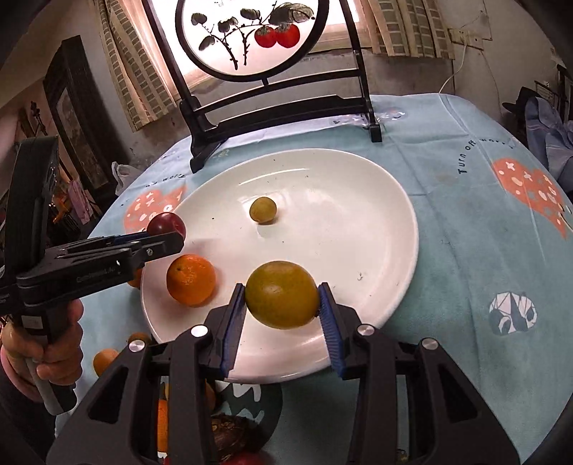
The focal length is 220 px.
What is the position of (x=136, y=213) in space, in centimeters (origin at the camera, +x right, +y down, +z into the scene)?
(-27.0, -3.6, 33.9)

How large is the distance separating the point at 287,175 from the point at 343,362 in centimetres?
23.2

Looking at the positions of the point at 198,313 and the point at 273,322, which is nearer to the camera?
the point at 273,322

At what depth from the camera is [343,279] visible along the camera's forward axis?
6.16 inches

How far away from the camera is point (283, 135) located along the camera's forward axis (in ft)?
1.29

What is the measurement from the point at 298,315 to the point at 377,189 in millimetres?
145

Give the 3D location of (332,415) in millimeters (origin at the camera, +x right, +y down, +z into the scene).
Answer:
(30, 111, 98)

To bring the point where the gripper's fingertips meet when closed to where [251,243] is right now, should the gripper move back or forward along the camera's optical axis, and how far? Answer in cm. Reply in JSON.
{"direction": "forward", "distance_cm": 8.3}

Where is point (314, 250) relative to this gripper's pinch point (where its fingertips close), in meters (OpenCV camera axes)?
(0.025, -0.022, 0.056)

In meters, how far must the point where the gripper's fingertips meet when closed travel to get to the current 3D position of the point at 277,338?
0.04

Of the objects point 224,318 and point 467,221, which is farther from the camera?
point 467,221

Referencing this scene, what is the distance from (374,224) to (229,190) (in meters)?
0.18

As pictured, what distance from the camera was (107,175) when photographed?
113.0 cm

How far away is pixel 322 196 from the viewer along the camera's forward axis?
0.23m

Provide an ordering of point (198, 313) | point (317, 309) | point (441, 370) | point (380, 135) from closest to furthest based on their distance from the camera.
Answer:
point (441, 370) → point (317, 309) → point (198, 313) → point (380, 135)

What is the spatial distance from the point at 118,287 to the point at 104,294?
1.37 inches

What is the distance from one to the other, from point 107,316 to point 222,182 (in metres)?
0.24

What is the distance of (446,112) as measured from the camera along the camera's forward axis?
0.975 feet

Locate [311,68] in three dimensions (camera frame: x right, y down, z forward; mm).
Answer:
(119, -717, 753)

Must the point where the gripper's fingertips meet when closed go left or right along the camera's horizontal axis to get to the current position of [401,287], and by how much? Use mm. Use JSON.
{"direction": "right", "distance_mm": 66}

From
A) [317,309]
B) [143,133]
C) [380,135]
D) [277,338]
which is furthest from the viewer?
[143,133]

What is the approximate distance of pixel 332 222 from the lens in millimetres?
200

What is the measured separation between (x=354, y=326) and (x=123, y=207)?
478 millimetres

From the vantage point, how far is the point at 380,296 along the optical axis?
125 mm

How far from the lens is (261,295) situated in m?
0.10

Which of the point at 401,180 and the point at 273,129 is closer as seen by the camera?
the point at 401,180

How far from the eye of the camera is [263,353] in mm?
132
